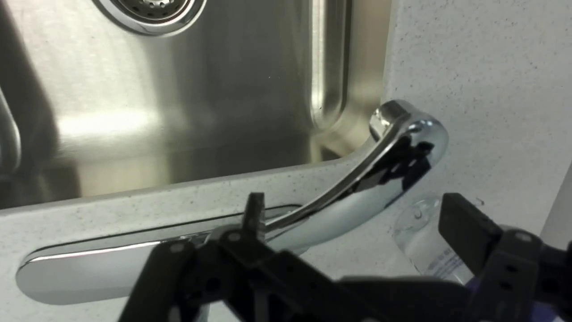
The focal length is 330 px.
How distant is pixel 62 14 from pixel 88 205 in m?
0.207

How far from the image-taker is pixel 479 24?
0.276 m

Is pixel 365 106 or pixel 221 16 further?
pixel 221 16

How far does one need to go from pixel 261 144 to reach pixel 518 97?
0.278 meters

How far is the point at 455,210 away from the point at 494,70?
0.726ft

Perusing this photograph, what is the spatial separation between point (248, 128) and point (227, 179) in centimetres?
13.8

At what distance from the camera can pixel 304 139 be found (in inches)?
16.24

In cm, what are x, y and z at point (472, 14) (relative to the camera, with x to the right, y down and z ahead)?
(15.2, -12.2, 27.0)

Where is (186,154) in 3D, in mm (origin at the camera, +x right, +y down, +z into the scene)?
(-122, -9, 395)

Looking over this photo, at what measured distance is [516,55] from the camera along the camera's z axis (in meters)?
0.299

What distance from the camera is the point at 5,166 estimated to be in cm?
33.6

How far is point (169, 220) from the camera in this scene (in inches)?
11.18

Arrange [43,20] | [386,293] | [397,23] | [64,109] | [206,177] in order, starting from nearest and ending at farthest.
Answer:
[386,293]
[397,23]
[206,177]
[43,20]
[64,109]

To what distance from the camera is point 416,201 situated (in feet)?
1.145

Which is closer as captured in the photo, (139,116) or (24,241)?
(24,241)

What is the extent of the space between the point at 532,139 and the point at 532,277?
1.098ft

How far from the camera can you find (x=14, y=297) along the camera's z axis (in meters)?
0.278

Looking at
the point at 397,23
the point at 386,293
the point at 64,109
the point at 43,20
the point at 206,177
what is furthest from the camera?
the point at 64,109

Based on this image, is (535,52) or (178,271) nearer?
(178,271)

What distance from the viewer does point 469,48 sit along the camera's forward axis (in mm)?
284

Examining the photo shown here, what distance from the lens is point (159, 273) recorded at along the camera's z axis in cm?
9.6

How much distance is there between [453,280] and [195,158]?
0.967 feet

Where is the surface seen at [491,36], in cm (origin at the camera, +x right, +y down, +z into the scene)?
(17.6, -10.9, 28.4)
